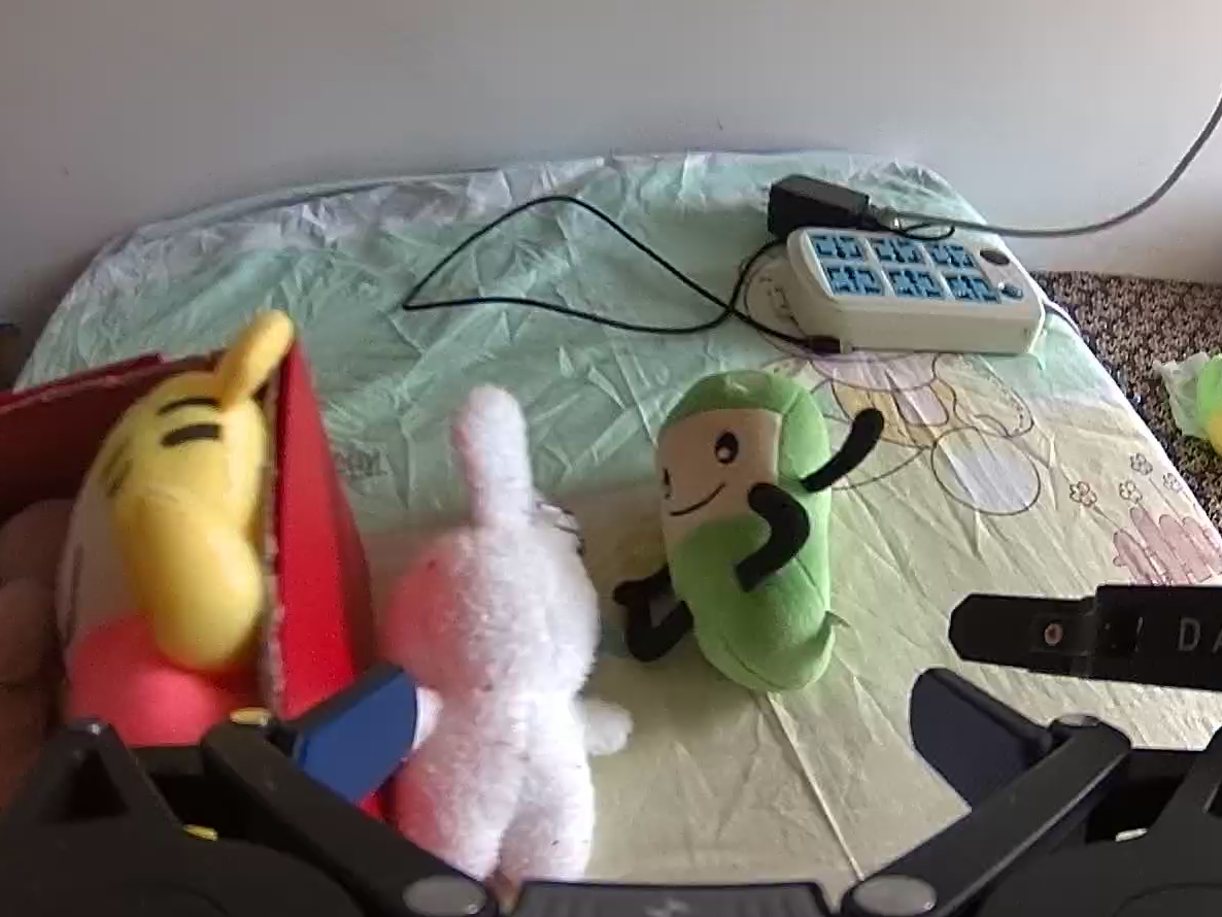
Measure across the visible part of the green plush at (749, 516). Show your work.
Real size ≈ 11.7 cm
Edge pixels: (712, 662), (785, 377)
Size in the image = sqrt((785 - 712)^2 + (662 - 377)^2) = 294 px
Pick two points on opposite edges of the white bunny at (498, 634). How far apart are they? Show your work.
Real size ≈ 7.4 cm
Edge pixels: (382, 644), (599, 627)
Size in the image = sqrt((599 - 382)^2 + (644 - 627)^2) = 218 px
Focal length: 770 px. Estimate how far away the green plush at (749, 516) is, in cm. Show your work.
Distance = focal length * real size / size in the image = 770 * 11.7 / 294 = 30.6 cm
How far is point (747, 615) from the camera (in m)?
0.269
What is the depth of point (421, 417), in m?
0.390
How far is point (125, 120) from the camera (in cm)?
45.0
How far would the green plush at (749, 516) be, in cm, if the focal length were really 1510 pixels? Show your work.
Distance = focal length * real size / size in the image = 1510 * 11.7 / 294 = 60.1 cm
